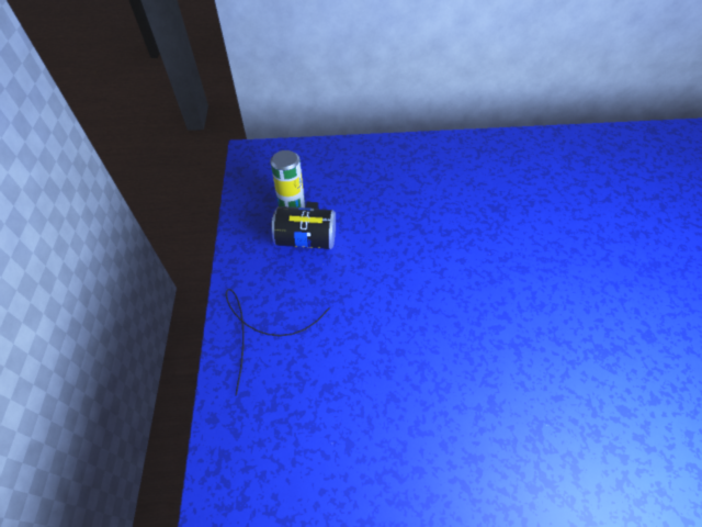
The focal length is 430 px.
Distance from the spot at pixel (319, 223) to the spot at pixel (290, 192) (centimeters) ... 9 centimeters
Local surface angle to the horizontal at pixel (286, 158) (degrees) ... 0 degrees
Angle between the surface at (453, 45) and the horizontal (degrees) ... 90 degrees
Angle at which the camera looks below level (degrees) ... 54 degrees
